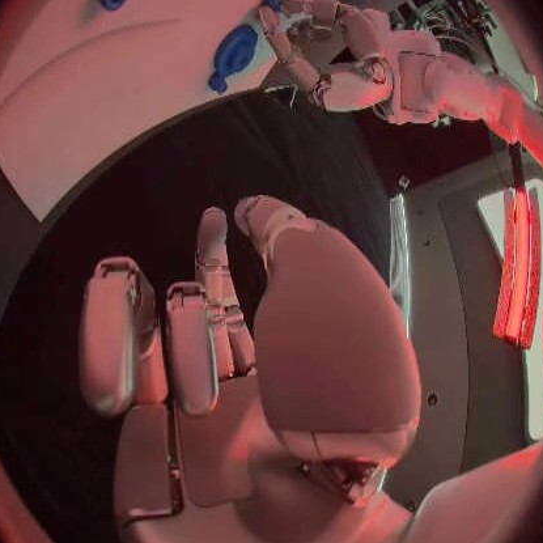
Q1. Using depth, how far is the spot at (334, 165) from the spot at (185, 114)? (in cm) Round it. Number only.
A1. 128

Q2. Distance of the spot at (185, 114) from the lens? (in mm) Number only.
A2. 192

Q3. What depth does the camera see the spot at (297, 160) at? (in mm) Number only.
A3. 924

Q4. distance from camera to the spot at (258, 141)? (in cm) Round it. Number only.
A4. 75

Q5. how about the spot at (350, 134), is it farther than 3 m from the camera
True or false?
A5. False.

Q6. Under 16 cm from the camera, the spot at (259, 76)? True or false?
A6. False.

